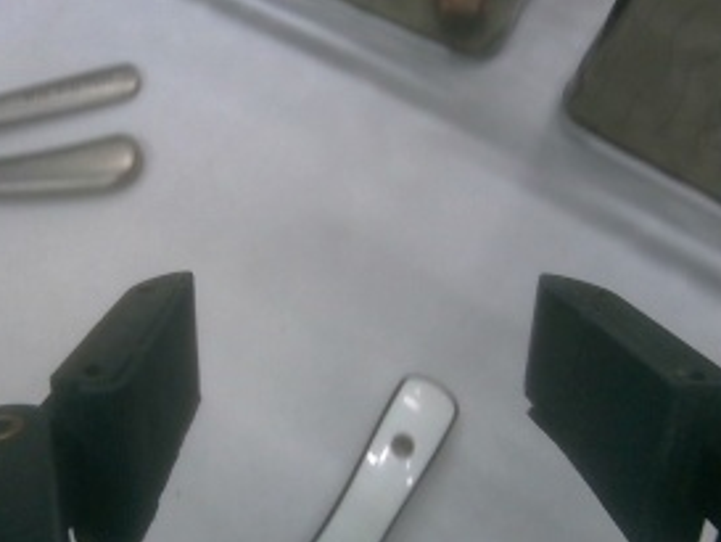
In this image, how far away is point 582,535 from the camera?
15.2cm

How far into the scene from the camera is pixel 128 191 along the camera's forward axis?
0.179 meters

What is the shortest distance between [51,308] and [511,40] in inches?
6.64

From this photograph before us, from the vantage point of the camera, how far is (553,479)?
0.156 metres

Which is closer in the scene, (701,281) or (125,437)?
(125,437)

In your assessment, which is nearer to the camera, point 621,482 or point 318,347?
point 621,482

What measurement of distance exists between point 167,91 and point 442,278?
110 mm

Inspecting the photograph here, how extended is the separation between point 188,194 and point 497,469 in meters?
0.121

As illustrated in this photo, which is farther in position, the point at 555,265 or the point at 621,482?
the point at 555,265

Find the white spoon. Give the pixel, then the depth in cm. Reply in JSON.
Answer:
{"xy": [371, 485], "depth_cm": 15.4}

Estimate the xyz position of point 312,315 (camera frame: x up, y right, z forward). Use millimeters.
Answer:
(-13, -14, 168)

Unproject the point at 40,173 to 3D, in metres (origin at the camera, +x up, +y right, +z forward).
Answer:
(0.032, -0.104, 0.178)

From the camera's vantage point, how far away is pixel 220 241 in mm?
174

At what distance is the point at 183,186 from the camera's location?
7.04 inches

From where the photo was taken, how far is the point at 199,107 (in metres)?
0.186

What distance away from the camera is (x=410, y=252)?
0.173 metres

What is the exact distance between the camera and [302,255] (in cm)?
17.3

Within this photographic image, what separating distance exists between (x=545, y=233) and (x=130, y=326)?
0.130 metres
